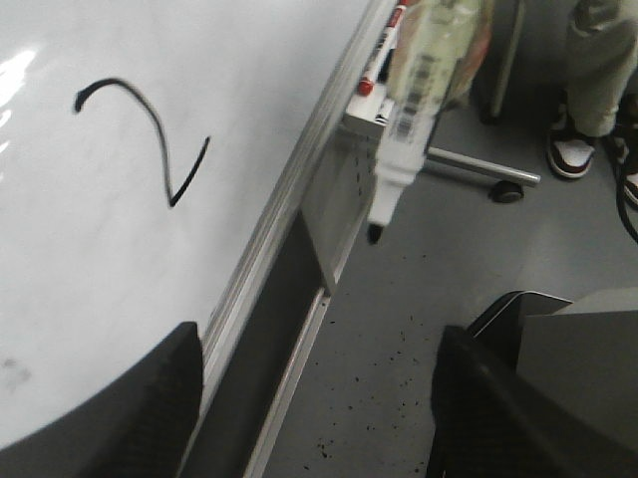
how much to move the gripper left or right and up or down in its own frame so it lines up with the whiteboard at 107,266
9.4 centimeters to the left, 2.6 centimeters down.
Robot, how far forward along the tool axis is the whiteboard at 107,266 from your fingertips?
10.4 centimeters.
